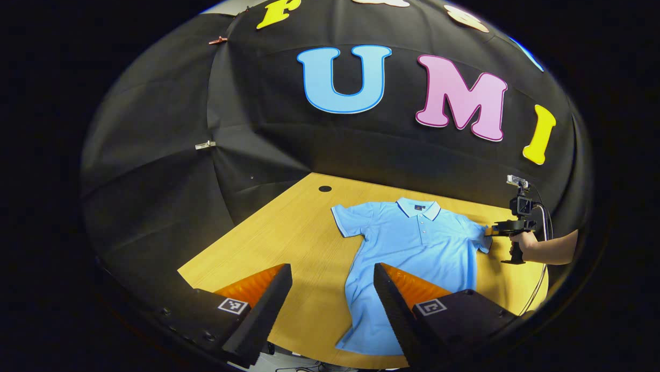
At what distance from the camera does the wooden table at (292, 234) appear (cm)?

43.5 centimetres.

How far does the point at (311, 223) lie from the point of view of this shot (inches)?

19.0 inches.

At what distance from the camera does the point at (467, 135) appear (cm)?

42.4 centimetres.

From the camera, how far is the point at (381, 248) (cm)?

38.0 centimetres.

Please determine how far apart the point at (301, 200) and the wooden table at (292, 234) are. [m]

0.186 metres.

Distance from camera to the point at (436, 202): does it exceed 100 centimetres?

No.

